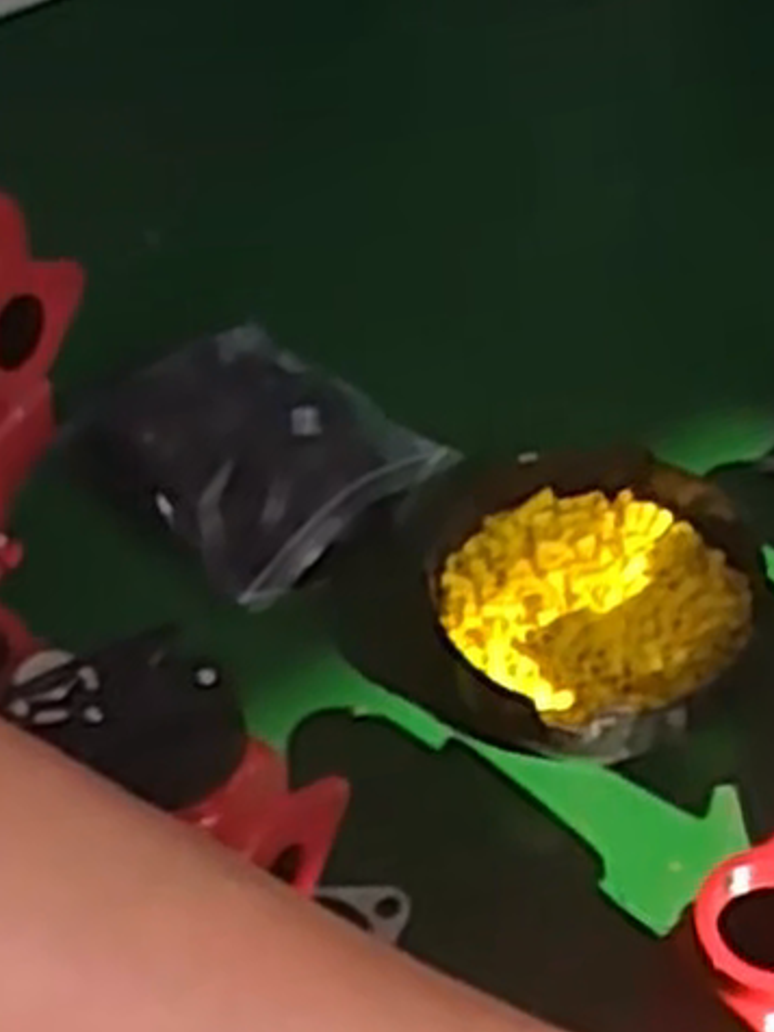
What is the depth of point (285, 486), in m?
0.738
